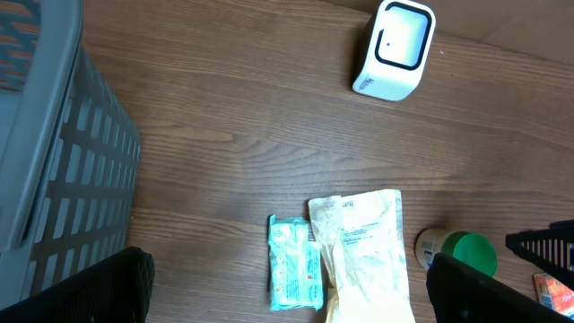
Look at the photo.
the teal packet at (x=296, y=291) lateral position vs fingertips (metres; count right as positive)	0.01
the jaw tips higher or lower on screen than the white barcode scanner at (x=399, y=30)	lower
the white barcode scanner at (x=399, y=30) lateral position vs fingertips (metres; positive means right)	0.16
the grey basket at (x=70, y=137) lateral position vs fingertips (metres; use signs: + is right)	-0.14
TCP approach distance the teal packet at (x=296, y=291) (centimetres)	20
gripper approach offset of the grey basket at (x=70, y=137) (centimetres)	10
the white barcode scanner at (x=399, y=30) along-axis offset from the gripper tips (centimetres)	38
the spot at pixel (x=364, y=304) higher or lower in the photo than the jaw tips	lower
